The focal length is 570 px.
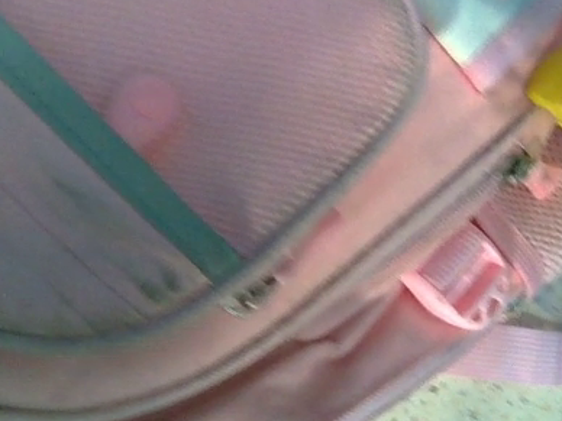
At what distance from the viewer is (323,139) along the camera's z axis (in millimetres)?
152

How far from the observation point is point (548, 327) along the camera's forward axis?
0.261 meters

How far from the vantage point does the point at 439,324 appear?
0.633 ft

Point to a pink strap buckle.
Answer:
(467, 287)

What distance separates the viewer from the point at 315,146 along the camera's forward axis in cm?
15.1

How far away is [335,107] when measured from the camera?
0.154 m

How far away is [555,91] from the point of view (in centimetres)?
17.5
